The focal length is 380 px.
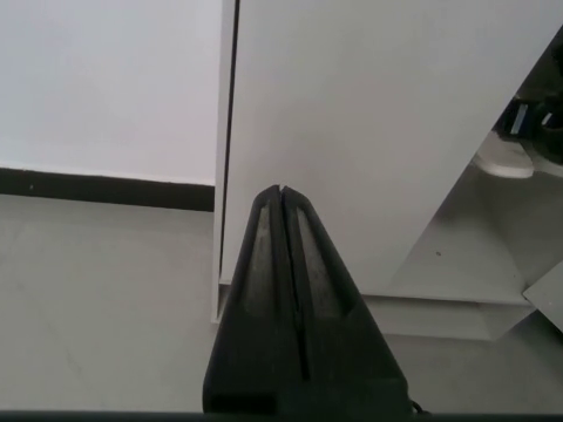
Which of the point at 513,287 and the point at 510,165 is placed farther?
the point at 513,287

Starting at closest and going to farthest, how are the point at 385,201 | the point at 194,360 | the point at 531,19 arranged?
1. the point at 531,19
2. the point at 385,201
3. the point at 194,360

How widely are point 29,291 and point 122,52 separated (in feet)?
1.541

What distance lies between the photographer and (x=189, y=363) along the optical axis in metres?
0.642

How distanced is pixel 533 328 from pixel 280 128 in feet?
2.438

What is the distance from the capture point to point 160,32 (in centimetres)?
60.1

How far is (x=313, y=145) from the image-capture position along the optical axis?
407 millimetres

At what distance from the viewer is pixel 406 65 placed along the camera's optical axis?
0.351 m

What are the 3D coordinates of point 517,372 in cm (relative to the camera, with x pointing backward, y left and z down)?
(-74.9, -44.8, 30.8)

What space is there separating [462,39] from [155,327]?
623mm

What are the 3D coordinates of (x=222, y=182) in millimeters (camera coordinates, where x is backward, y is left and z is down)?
(-430, 68, -33)

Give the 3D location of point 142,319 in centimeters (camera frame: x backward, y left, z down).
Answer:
(-67.5, 25.6, 20.0)

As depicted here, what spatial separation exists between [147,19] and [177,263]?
44.4cm

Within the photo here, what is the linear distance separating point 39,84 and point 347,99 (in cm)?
58.2

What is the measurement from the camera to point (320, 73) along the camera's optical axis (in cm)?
35.1

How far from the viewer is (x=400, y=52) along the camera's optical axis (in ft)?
1.122

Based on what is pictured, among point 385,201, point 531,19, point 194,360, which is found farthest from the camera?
point 194,360

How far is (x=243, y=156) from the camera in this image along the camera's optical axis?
16.16 inches

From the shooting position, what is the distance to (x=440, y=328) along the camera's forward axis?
2.509ft

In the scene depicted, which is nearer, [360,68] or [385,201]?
[360,68]

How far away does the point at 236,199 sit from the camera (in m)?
0.455

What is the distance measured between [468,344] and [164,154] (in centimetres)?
71.5
